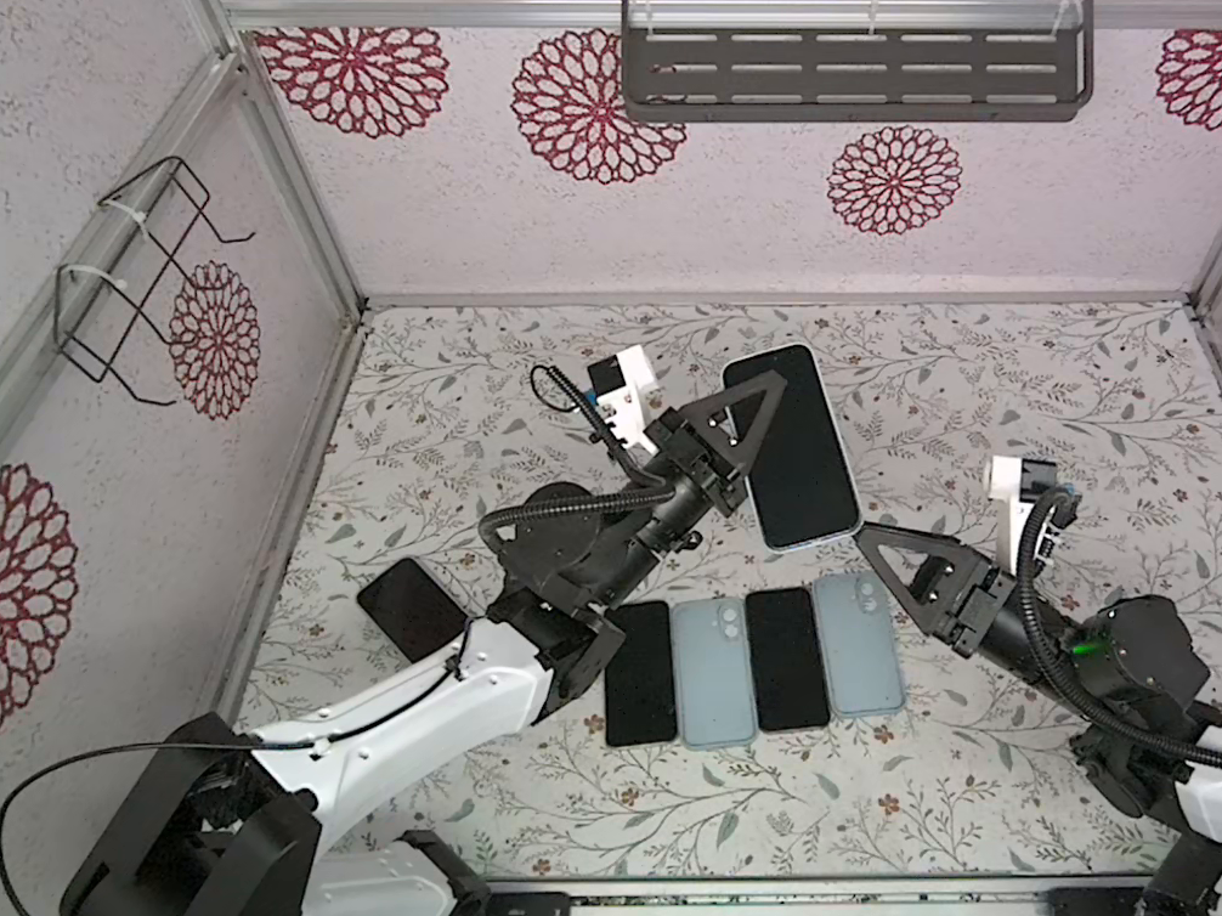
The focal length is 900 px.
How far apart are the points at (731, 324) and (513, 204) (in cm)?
32.2
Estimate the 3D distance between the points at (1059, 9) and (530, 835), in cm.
95.5
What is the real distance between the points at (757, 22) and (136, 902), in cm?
86.4
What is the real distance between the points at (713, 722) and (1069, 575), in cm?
41.8
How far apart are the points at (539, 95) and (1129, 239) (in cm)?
79.2
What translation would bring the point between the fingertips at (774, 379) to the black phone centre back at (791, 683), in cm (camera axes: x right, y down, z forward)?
2.4, 29.7, 20.9
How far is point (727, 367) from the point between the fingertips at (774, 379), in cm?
3.7
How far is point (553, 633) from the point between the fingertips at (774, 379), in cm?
24.0
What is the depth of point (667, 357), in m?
1.176
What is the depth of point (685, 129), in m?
1.080
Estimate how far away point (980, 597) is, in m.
0.603
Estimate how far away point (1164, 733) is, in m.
0.607
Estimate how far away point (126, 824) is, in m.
0.438
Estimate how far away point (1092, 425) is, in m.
1.110
